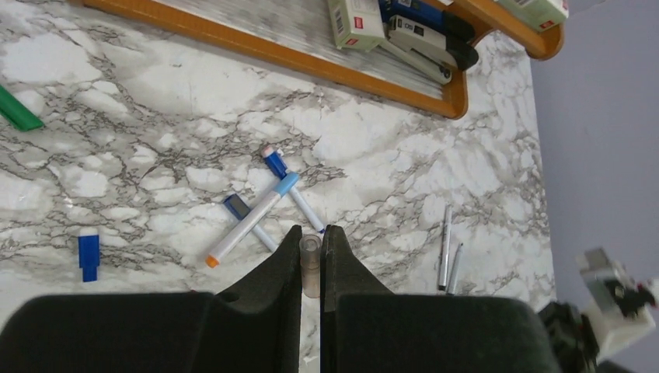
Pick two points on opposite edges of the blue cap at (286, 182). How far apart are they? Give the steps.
True span ≈ 2.8 cm
Endpoints: (277, 192), (296, 173)
Apparent span = √((296 − 277)² + (192 − 173)²) = 27 px
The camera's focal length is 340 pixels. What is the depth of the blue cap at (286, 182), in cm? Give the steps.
Depth = focal length × true span / apparent span = 340 × 2.8 / 27 = 35.3 cm
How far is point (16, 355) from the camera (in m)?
0.030
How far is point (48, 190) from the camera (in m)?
0.247
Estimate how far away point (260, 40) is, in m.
0.343
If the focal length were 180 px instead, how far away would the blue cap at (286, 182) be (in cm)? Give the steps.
Depth = focal length × true span / apparent span = 180 × 2.8 / 27 = 18.7 cm
